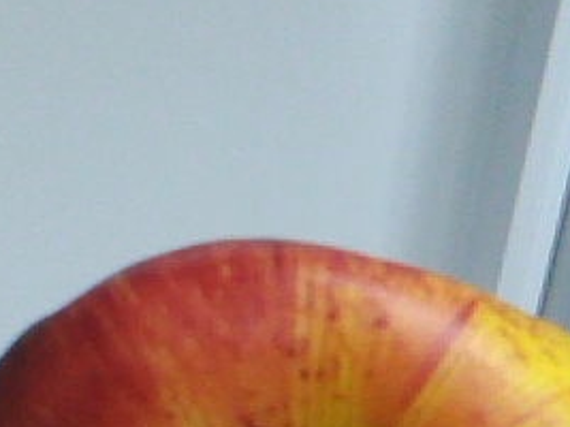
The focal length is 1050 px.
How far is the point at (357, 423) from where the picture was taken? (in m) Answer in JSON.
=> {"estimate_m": 0.087}
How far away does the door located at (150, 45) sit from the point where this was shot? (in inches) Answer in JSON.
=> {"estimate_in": 16.7}
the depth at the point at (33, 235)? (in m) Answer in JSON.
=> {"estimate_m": 0.454}
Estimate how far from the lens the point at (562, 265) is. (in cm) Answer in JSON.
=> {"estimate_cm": 48.8}
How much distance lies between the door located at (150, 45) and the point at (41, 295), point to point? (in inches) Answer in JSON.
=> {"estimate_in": 4.9}
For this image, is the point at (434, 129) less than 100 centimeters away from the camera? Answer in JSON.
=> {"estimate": true}
